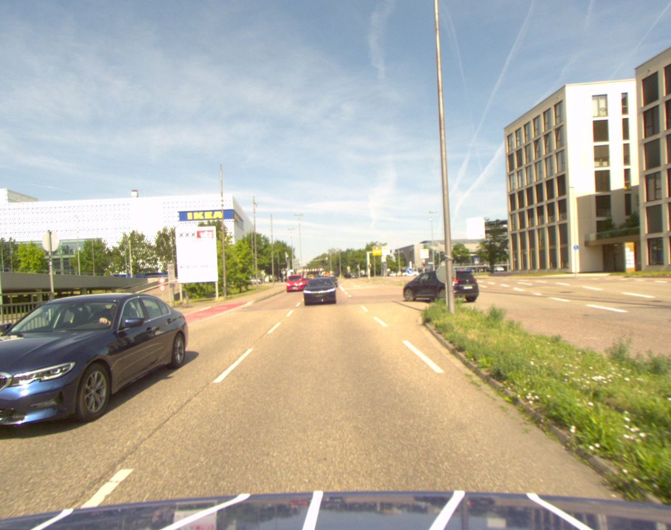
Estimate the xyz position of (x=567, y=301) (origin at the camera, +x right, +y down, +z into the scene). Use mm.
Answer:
(10396, 1723, 19307)

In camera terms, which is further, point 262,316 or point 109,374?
point 262,316

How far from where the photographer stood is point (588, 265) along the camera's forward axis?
60421 millimetres

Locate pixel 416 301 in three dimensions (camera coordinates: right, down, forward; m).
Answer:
(4.22, 2.01, 22.43)

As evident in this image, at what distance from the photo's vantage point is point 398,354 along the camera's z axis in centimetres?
831

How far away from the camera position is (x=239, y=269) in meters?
53.4

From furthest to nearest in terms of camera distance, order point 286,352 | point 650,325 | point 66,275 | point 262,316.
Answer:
point 66,275
point 262,316
point 650,325
point 286,352

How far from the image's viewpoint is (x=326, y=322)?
15137mm

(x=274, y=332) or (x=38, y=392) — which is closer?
(x=38, y=392)

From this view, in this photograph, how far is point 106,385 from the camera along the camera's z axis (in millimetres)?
4965

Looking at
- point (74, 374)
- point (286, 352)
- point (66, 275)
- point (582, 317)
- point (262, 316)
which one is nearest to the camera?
point (74, 374)

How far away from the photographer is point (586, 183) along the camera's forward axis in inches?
2389

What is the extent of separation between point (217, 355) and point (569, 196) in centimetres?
6390

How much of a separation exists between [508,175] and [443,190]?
234 ft

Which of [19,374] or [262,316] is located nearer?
[19,374]

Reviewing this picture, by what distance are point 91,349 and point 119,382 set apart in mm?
623

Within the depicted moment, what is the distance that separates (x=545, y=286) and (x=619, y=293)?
8.29m

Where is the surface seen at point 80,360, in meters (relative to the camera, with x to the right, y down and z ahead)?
(-2.96, 1.10, 4.63)

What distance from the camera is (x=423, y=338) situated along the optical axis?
32.6 feet

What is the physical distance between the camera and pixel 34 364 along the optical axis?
436 cm

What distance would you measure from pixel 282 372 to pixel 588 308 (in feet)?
44.0

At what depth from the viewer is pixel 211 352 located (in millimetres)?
9828

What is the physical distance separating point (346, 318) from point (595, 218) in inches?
2267
